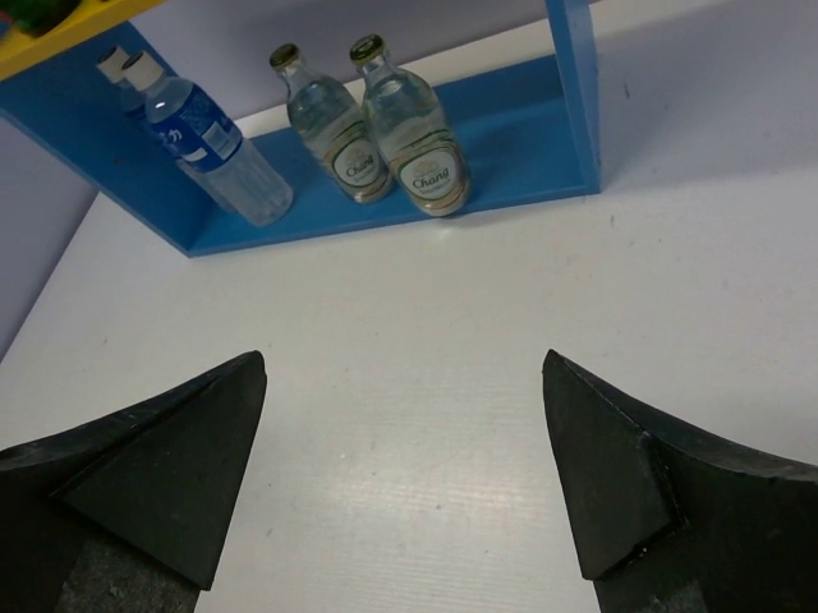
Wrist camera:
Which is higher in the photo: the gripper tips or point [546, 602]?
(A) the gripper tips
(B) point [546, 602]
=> (A)
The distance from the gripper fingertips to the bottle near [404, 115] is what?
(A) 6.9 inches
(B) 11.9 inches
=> (B)
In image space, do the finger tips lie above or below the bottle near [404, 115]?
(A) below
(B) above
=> (A)
